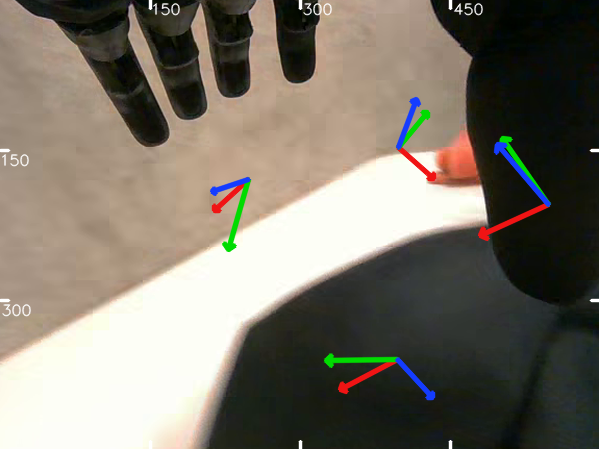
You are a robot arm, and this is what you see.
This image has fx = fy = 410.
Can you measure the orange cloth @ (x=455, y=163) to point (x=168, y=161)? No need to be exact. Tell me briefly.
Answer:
Just about 436 mm.
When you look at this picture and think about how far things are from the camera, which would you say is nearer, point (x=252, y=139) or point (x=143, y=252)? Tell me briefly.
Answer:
Point (x=143, y=252) is closer.
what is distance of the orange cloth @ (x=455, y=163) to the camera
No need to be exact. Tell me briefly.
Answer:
It's about 578 mm away.
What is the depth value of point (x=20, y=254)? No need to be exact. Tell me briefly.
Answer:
The camera is 538 mm from point (x=20, y=254).
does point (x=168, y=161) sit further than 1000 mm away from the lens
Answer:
No
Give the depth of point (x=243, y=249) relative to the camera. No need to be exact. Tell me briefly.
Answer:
635 mm from the camera.
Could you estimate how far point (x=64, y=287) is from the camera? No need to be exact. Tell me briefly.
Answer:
Roughly 572 mm from the viewpoint.
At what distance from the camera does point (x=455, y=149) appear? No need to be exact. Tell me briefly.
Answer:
593 mm from the camera.
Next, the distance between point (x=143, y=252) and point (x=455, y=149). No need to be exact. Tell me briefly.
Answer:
Straight line: 497 mm.
